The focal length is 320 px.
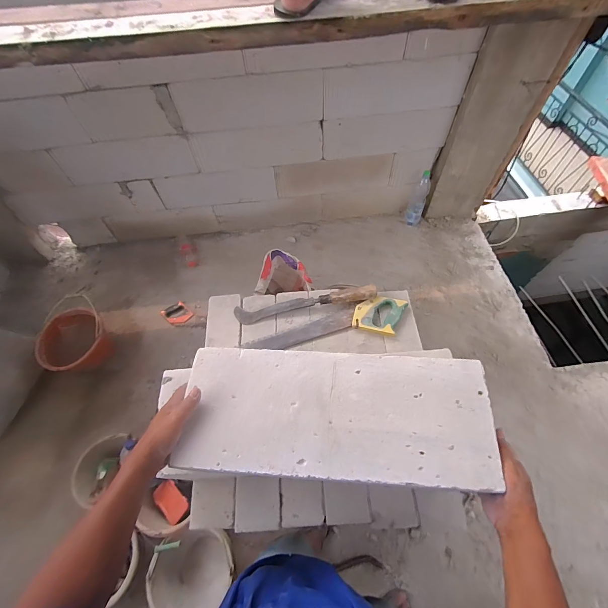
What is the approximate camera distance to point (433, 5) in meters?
0.739

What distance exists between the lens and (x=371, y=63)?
4.041 ft

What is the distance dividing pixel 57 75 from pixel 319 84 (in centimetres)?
92.3

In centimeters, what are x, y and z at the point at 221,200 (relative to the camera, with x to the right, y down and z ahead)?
(-44.8, -55.9, 173.1)

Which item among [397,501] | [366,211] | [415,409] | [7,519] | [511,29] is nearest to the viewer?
[415,409]

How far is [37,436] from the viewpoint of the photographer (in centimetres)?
141.3

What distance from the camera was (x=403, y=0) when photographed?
2.478 ft

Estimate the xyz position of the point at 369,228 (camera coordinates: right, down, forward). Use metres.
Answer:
(0.391, -0.452, 1.922)

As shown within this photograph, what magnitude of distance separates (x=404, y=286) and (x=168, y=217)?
1.334 metres

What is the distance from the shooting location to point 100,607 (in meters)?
0.379

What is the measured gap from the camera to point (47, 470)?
4.626 feet

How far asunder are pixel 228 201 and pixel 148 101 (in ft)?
1.861

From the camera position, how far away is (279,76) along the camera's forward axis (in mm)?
1245

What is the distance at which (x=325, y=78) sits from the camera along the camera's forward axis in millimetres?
1252

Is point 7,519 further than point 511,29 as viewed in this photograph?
Yes

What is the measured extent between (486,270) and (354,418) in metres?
1.534

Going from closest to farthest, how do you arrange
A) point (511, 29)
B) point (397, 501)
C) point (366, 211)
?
point (397, 501) < point (511, 29) < point (366, 211)

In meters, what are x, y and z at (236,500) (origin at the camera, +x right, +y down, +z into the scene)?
(-0.149, 0.435, 0.709)

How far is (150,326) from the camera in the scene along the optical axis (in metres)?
1.581

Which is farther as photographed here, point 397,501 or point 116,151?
point 116,151

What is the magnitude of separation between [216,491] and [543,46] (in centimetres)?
177.0

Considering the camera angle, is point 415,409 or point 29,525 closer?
point 415,409

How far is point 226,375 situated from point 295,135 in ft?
4.181
